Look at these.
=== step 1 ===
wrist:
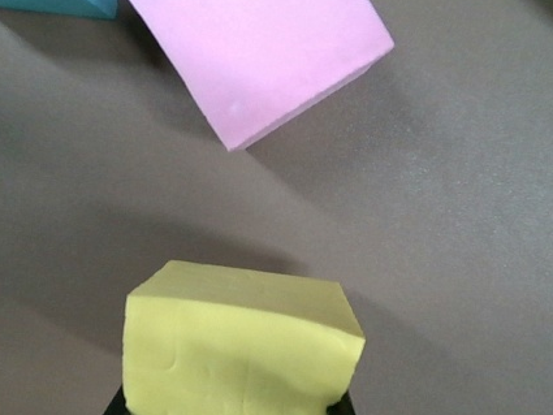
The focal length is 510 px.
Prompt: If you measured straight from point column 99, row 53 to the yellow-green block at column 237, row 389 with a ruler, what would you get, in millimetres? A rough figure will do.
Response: 152

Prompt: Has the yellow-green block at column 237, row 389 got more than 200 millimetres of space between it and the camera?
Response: nope

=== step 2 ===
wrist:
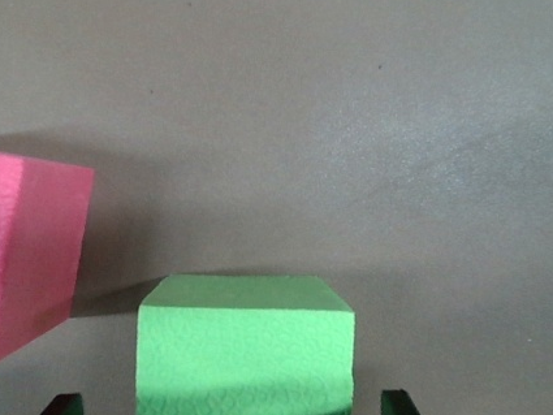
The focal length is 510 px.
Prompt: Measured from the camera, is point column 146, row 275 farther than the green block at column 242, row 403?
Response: yep

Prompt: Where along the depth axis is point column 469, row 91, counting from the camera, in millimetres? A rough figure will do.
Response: 200

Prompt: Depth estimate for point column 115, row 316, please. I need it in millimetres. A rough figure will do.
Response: 197

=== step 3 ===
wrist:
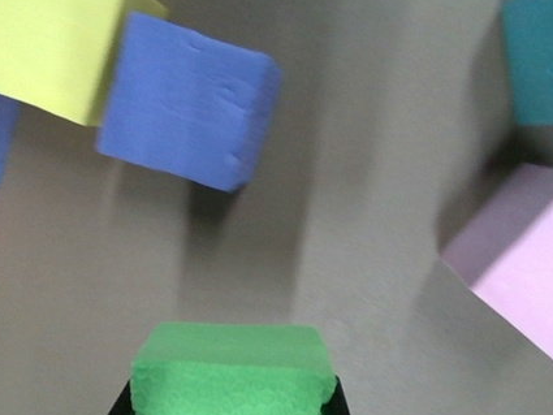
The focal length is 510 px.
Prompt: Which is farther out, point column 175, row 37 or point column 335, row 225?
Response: point column 335, row 225

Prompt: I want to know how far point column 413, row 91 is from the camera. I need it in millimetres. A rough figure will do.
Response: 255

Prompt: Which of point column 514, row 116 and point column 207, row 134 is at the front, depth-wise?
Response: point column 207, row 134

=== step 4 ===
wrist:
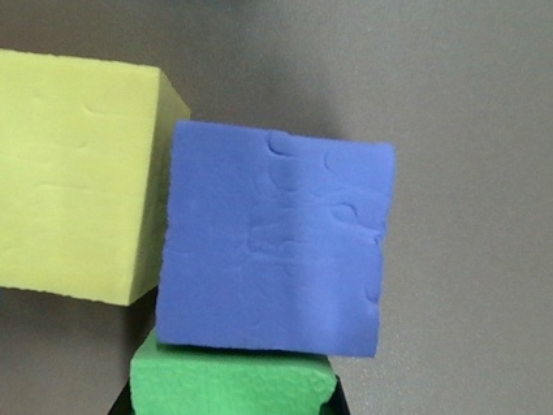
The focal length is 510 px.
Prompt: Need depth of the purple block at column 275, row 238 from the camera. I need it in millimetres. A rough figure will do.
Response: 132

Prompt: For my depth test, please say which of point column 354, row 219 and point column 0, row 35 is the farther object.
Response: point column 0, row 35

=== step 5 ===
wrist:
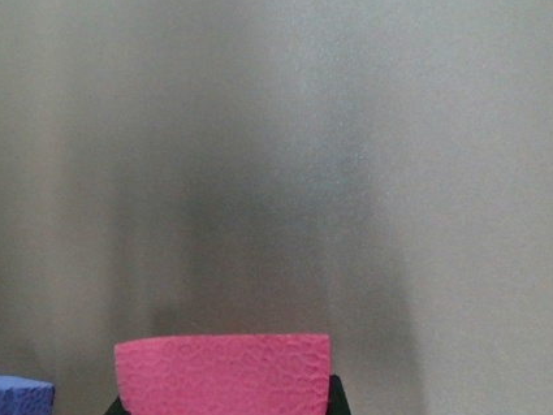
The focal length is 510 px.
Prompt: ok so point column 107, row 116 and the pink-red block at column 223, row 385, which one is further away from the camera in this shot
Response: point column 107, row 116

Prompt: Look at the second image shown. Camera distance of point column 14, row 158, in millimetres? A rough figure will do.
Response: 138

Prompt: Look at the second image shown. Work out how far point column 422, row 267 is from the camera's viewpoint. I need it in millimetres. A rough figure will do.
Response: 200

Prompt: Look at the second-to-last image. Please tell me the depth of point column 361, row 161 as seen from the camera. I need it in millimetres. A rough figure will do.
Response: 133

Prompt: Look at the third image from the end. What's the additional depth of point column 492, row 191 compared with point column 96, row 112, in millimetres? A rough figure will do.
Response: 42

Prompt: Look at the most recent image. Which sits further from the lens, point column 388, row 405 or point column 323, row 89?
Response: point column 323, row 89

